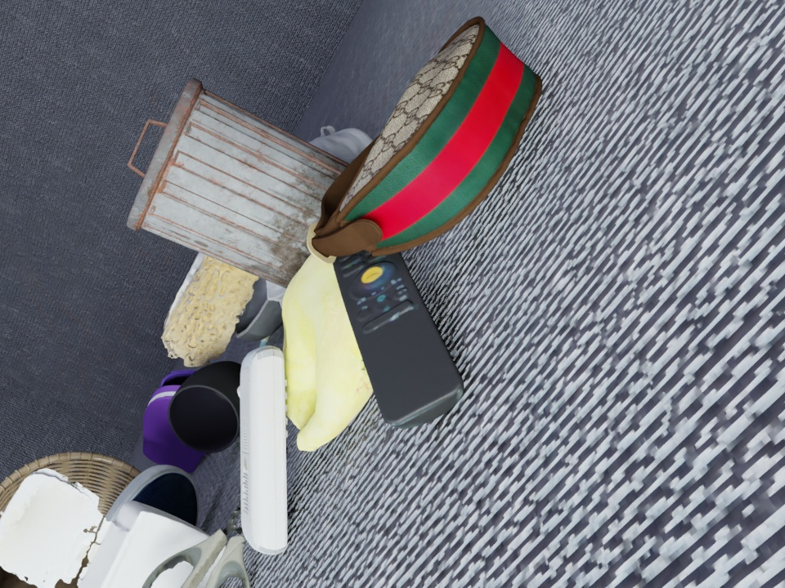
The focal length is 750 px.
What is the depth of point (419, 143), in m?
0.415
